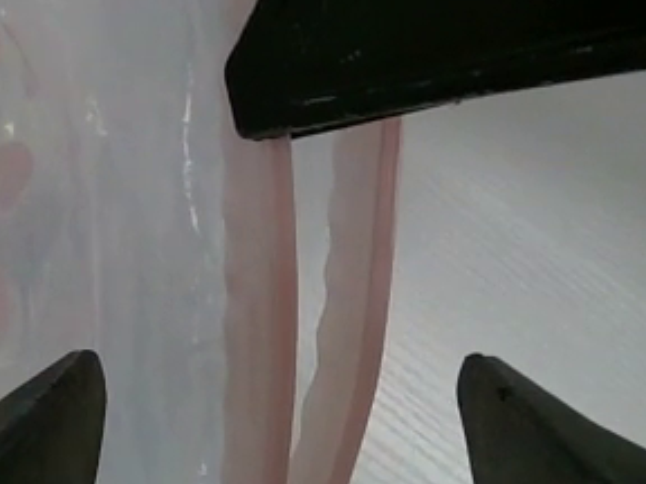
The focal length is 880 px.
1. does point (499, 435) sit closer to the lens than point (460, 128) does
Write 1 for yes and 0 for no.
1
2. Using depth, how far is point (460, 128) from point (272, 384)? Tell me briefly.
Somewhere around 13 cm.
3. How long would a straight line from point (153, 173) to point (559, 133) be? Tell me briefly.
roughly 17 cm
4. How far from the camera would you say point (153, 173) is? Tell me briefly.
The depth is 34 cm.
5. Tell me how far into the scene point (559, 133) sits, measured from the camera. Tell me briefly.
Maybe 36 cm.
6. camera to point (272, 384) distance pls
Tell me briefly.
34 cm, roughly.
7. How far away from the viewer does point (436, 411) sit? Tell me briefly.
Point (436, 411) sits about 34 cm away.
